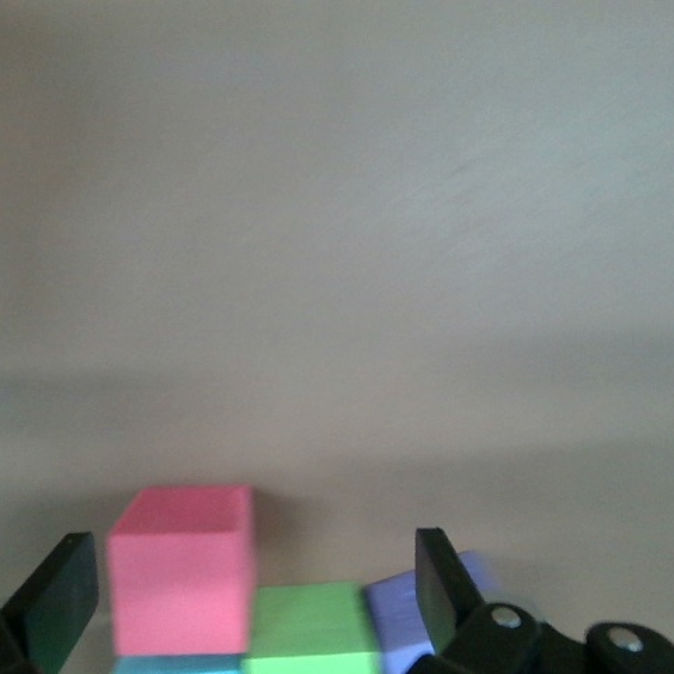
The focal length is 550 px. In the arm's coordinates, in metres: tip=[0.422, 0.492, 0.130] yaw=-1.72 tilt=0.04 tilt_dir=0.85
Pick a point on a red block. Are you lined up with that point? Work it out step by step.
Red block: at (181, 589)
Where the gripper would land: (280, 427)
Offset right in the image ≈ -0.043 m
Offset up in the image ≈ -0.060 m
Image right, in the arm's axes = (cos(yaw), sin(yaw)) = (cos(-1.72), sin(-1.72)) = (-0.149, -0.989)
Image up, in the arm's axes = (-sin(yaw), cos(yaw)) = (0.989, -0.149)
Move = offset right × image right + offset up × image up = -0.043 × (-0.149, -0.989) + (-0.060) × (0.989, -0.149) = (-0.053, 0.051) m
Target = tip + move = (0.422, 0.492) + (-0.053, 0.051) = (0.369, 0.543) m
Distance to move = √((-0.053)² + 0.051²) = 0.074 m
Lined up (within 0.02 m)? 0.074 ≥ 0.02, so no
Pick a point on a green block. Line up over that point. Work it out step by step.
Green block: at (315, 626)
Where the gripper would land: (280, 427)
Offset right in the image ≈ 0.017 m
Offset up in the image ≈ -0.094 m
Image right, in the arm's axes = (cos(yaw), sin(yaw)) = (cos(-1.72), sin(-1.72)) = (-0.149, -0.989)
Image up, in the arm's axes = (-sin(yaw), cos(yaw)) = (0.989, -0.149)
Move = offset right × image right + offset up × image up = 0.017 × (-0.149, -0.989) + (-0.094) × (0.989, -0.149) = (-0.095, -0.003) m
Target = tip + move = (0.422, 0.492) + (-0.095, -0.003) = (0.327, 0.489) m
Distance to move = √((-0.095)² + (-0.003)²) = 0.095 m
Lined up before the move (within 0.02 m)? 0.095 ≥ 0.02, so no
